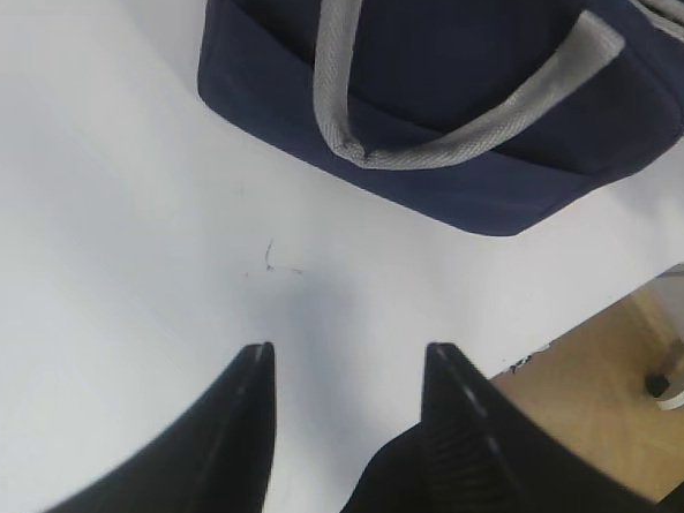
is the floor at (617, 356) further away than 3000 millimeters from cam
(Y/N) N
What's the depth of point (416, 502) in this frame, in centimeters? 41.5 centimeters
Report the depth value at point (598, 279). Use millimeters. 478 millimeters
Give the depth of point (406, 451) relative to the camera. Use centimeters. 41.7 centimeters
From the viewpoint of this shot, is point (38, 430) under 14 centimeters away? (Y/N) N
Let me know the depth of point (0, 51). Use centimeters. 35.5 centimeters
